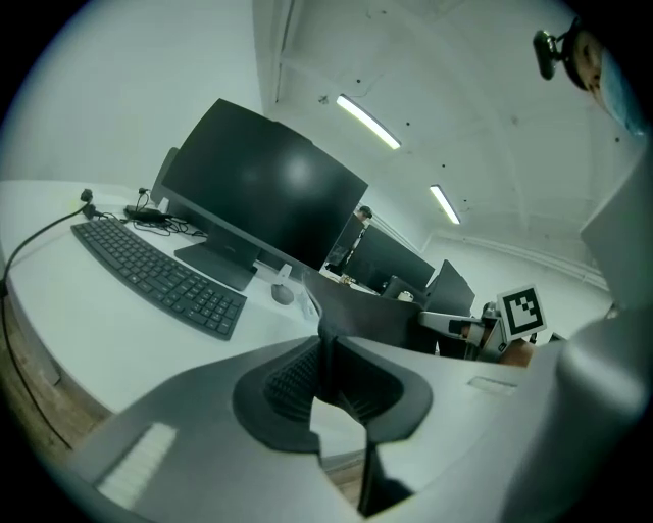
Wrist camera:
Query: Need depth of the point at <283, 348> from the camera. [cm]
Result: ~7.9 cm.
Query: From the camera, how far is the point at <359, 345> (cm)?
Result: ~8.3 cm.
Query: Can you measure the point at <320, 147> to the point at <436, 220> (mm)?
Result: ~3654 mm.
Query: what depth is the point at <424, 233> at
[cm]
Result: ~398.4 cm.
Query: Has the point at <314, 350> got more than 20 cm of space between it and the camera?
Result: Nope.
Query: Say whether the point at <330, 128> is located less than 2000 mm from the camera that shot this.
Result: Nope.
